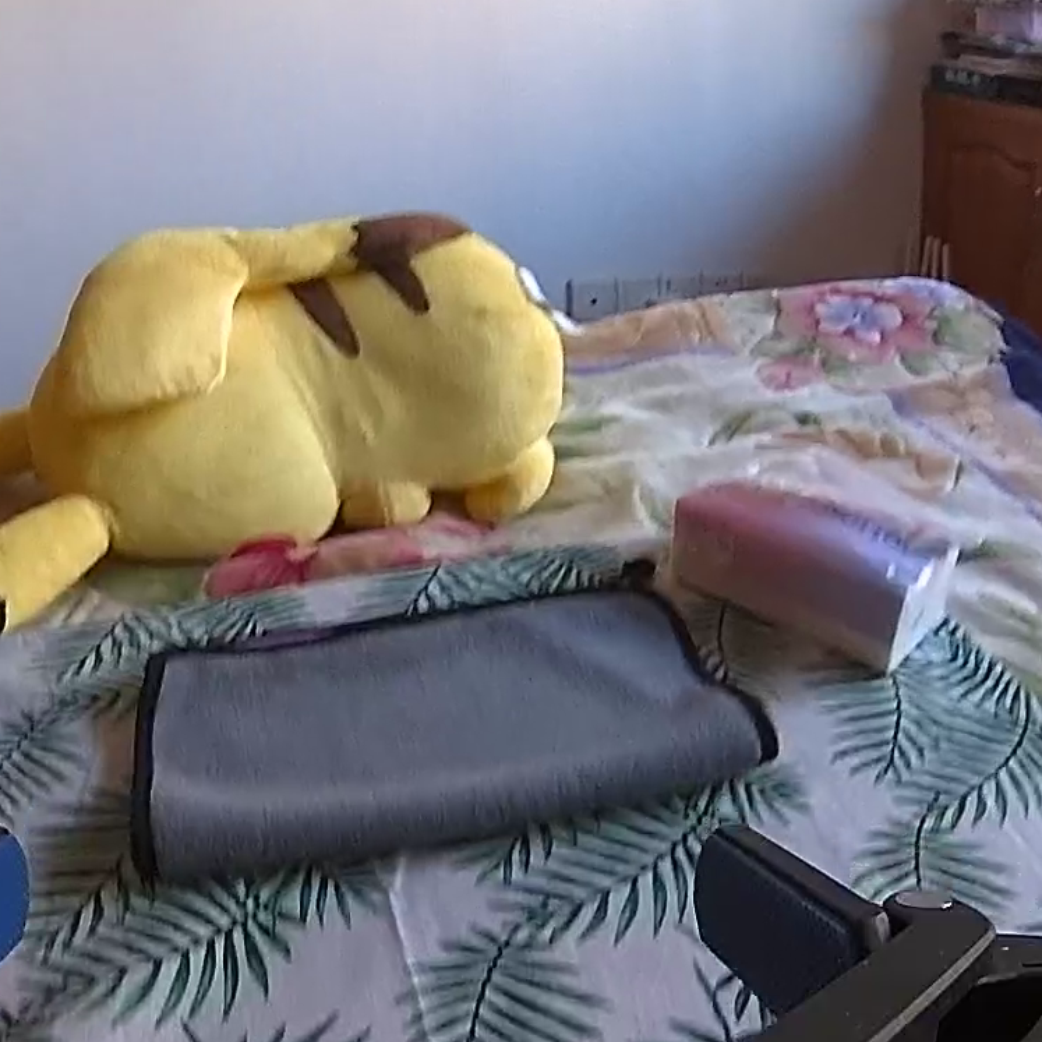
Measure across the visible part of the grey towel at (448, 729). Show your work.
Real size ≈ 28.3 cm
Edges: (135, 776), (729, 688)
Size in pixels = √((729 − 135)² + (776 − 688)²) = 600 px
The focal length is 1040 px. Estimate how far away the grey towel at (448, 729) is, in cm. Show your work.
Depth = focal length × real size ÷ size in pixels = 1040 × 28.3 ÷ 600 = 49.1 cm
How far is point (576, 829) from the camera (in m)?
0.44
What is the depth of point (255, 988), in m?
0.38
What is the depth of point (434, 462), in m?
0.73
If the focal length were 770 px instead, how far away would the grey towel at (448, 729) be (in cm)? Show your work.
Depth = focal length × real size ÷ size in pixels = 770 × 28.3 ÷ 600 = 36.3 cm
